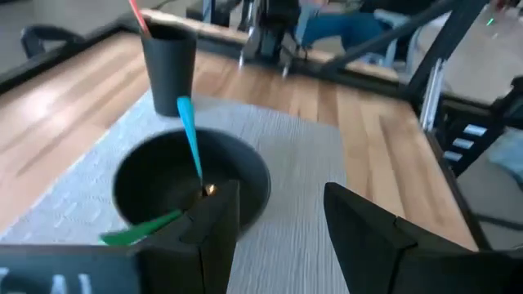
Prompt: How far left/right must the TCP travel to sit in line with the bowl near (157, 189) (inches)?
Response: 5.2 inches left

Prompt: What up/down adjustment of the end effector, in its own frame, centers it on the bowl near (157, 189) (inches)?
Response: 3.5 inches down

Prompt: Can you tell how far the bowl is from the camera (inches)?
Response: 11.8 inches

